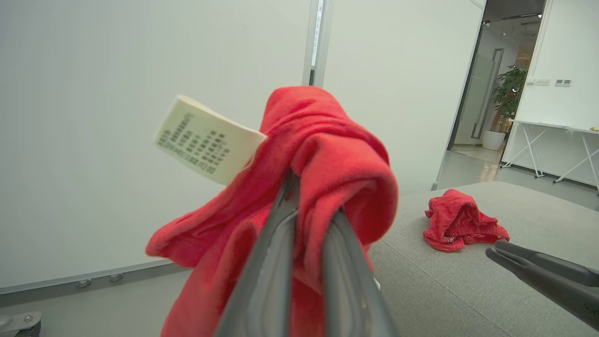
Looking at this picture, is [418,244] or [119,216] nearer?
[418,244]

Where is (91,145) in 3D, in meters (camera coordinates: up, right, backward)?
(0.089, -0.562, -0.591)

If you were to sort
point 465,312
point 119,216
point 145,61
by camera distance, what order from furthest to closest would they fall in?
point 119,216, point 145,61, point 465,312

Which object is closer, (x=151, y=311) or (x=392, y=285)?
(x=392, y=285)

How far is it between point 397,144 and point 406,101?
0.686ft

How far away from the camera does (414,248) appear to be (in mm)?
528

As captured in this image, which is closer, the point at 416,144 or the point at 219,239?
the point at 219,239

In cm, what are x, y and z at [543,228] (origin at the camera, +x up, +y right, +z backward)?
(-14.3, 70.1, -62.6)

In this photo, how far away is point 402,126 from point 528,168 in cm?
359.5

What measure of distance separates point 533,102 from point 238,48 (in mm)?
4234

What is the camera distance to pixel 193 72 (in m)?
0.650

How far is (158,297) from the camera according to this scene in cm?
72.6

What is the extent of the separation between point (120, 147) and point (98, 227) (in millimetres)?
256

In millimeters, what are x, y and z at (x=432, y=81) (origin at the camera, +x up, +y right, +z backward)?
(489, 660, -1126)

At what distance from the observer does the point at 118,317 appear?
2.116ft

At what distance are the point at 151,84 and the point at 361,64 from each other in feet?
2.430

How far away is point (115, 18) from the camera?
0.529 meters

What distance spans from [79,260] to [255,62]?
81.4 cm

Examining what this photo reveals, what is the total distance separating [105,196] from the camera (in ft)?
2.115

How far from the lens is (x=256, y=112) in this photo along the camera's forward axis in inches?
30.53

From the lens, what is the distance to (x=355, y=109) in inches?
37.90

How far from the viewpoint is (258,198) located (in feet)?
0.337

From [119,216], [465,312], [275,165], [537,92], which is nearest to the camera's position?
[275,165]
